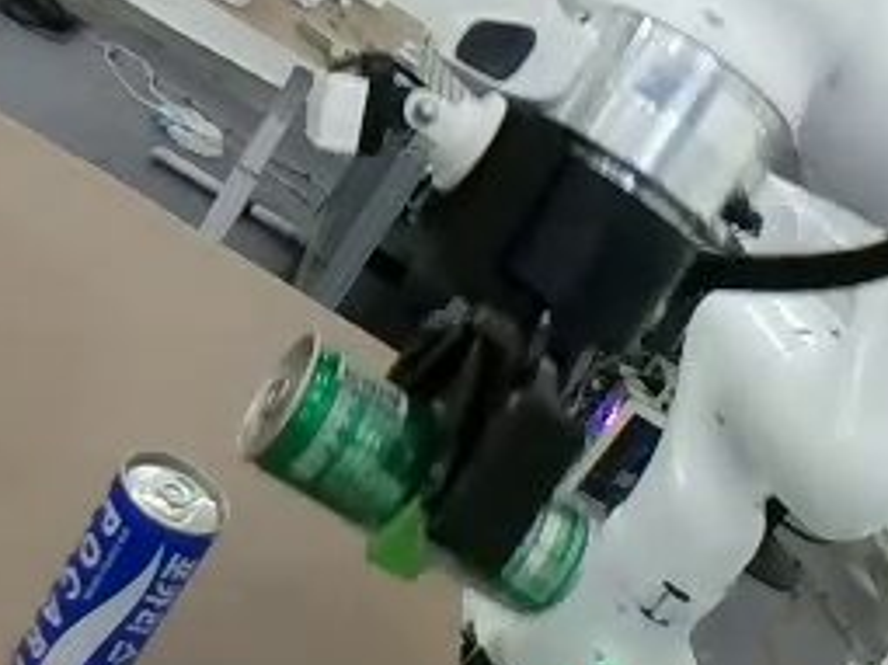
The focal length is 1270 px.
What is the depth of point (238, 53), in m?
3.905
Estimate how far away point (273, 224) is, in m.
3.352
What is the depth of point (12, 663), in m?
0.580
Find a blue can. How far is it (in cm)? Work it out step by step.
Position in the image: (158, 520)
Opposite edges: (70, 559), (166, 616)
Span in the image = √((166 - 70)² + (616 - 559)²) = 112 px
Actual span ≈ 4.9 cm
Distance = focal length · actual span / span in the image = 1270 · 4.9 / 112 = 55.6 cm
